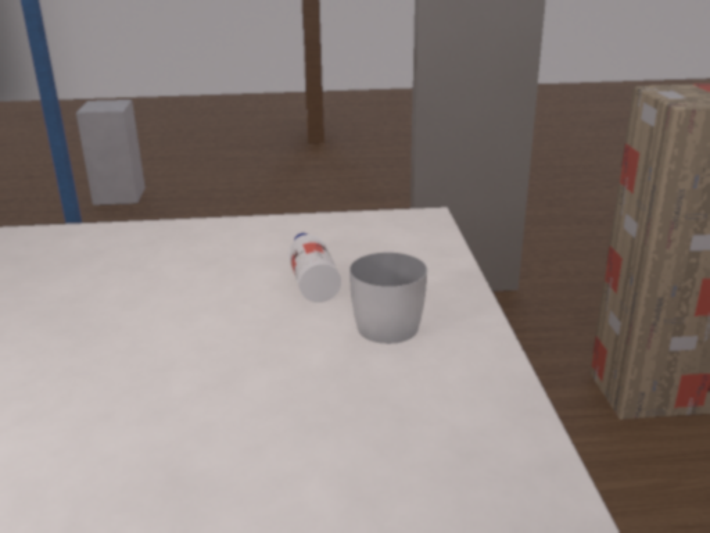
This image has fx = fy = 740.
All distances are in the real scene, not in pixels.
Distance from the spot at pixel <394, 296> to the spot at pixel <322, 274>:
6.5 inches
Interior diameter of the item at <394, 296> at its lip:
4.1 inches
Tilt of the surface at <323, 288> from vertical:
0°
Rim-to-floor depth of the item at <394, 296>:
3.4 inches
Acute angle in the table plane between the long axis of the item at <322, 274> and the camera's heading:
13°
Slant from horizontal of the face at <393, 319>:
83°
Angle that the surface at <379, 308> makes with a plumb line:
5°
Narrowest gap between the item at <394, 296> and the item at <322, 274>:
2.2 inches
